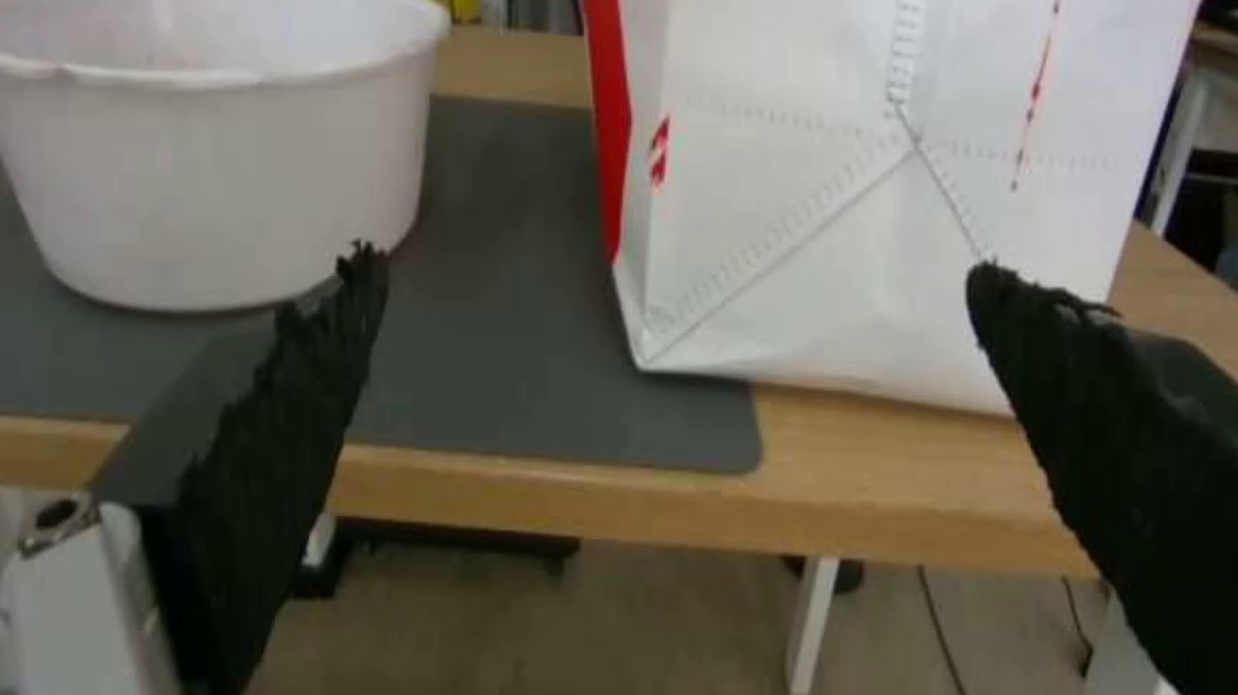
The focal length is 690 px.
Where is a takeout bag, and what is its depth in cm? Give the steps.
Position in the image: (919, 49)
Edges: (593, 85), (1172, 85)
Apparent size = 1172 - 593 = 579 px
Physical size ≈ 24.2 cm
Depth = focal length · physical size / apparent size = 690 · 24.2 / 579 = 28.8 cm
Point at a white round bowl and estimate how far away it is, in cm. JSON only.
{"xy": [196, 125], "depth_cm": 28.3}
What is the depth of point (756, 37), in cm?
27.2
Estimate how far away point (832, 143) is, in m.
0.283
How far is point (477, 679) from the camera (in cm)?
112.2
